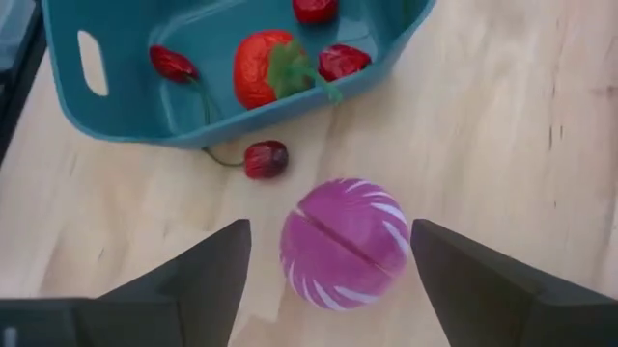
> If a text caption were centered exactly between the magenta-purple ball and the teal tupperware, on which side of the caption would the magenta-purple ball be: right or left?
Right.
> Hit the teal tupperware from its left side, as seen in the image: would it move toward the picture's middle?
Yes.
